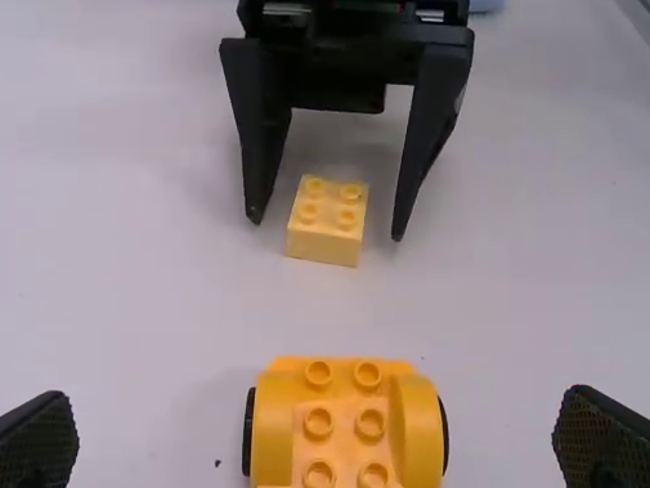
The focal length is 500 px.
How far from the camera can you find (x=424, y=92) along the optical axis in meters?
0.202

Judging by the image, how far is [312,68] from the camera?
0.750 ft

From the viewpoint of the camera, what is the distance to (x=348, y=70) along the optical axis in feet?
0.744

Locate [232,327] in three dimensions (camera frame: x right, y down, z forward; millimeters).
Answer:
(-37, 33, 201)

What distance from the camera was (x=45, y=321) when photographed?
19.5 cm

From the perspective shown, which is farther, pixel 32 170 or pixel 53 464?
pixel 32 170

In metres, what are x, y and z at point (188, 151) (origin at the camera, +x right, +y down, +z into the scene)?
(-0.074, -0.051, 0.271)

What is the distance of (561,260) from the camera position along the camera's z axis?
0.240 metres

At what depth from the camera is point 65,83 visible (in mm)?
305

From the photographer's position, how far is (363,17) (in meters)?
0.210

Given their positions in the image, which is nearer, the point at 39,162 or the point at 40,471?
the point at 40,471

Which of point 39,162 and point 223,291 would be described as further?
point 39,162

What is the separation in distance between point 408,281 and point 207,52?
225mm

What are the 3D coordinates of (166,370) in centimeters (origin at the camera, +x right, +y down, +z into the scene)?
(-5.9, 4.7, 18.6)

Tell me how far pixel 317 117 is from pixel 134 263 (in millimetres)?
143

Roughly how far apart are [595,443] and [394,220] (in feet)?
0.459

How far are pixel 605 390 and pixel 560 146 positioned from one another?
16.0 cm

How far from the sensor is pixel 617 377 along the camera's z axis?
0.200 meters

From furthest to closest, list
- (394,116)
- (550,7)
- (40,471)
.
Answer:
(550,7), (394,116), (40,471)

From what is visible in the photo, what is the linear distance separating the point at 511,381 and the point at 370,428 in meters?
0.070

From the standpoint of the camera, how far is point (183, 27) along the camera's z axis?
366mm

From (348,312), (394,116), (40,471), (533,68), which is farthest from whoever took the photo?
(533,68)

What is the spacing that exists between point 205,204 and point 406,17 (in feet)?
0.410
